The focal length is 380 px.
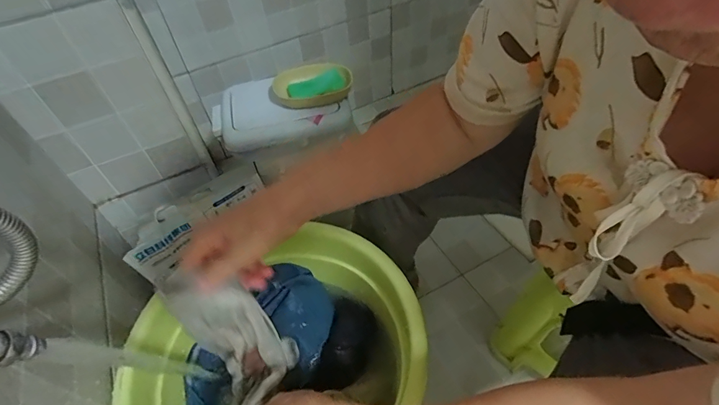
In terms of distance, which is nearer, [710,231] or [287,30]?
[710,231]

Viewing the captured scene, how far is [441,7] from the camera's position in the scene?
1.261 m

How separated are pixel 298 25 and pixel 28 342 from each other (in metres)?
0.958

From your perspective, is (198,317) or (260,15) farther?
(260,15)

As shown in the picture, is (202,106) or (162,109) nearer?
(162,109)

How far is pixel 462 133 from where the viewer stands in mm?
390

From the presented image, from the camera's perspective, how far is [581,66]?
0.868 ft

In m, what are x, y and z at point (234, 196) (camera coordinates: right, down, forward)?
(-0.235, -0.011, 0.720)

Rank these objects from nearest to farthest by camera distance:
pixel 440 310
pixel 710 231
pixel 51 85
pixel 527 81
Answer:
pixel 710 231, pixel 527 81, pixel 51 85, pixel 440 310

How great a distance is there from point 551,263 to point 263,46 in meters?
0.920

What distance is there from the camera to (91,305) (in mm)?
498

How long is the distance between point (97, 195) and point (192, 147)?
0.169 metres

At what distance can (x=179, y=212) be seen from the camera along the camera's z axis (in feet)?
2.182

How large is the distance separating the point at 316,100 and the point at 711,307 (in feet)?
2.073

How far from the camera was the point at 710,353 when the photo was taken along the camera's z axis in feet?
0.784

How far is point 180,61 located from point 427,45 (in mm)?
802

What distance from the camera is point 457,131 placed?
15.28 inches

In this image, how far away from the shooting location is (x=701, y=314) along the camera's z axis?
234mm

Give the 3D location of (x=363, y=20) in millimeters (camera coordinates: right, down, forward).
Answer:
(12, -526, 1109)

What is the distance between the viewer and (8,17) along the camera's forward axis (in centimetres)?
48.0

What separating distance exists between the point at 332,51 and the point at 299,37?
0.112 meters

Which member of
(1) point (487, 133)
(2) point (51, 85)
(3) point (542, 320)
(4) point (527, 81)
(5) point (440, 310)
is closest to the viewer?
(4) point (527, 81)

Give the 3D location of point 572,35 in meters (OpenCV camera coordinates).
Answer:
(0.145, -0.114, 0.261)
